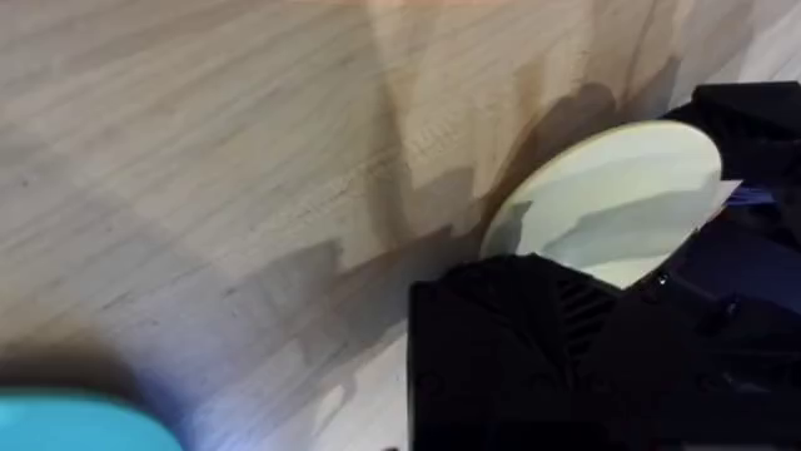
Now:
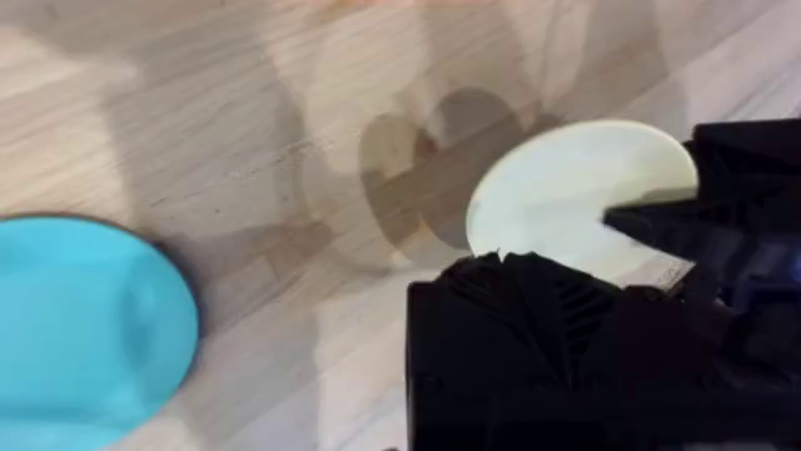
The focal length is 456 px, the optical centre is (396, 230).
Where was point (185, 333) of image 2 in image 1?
out of view
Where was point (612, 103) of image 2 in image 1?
[699, 76]
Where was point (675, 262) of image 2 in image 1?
[665, 237]
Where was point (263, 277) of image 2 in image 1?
[290, 366]
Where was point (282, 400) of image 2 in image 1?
out of view
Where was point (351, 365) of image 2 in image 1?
[376, 425]
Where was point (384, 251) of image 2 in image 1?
hidden
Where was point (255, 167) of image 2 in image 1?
[304, 210]
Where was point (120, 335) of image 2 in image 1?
out of view
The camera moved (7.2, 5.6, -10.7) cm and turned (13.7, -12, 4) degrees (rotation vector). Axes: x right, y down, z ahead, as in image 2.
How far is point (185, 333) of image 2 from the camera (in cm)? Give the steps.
In image 1: out of view, so can't triangulate
Depth by eye ≈ 22.4 cm
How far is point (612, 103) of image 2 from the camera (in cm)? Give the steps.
In image 1: (699, 76)
Lens distortion: small
With the camera's turn undone = (699, 76) rotated by (-13.7, 12, -4) degrees = (825, 148)
Parallax in x = 825 - 612 = 213 px
Pixels from centre = 825 - 396 = 429 px
Depth = (focal length * move right - pixels from centre * move ahead) / parallax = (456 * 7.2 - 429 * (-10.7)) / 213 = (3283.2 - (-4590.3)) / 213 = 7873.5 / 213 = 37.0 cm
